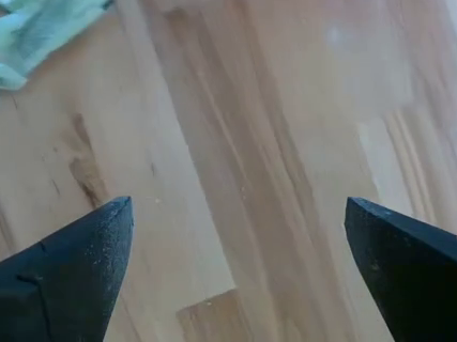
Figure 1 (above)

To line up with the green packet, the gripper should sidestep left.
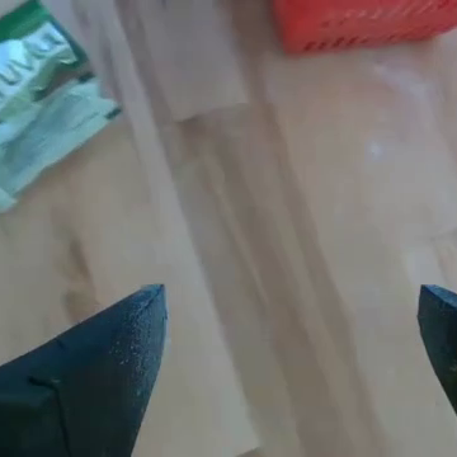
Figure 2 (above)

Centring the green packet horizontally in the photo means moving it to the right.
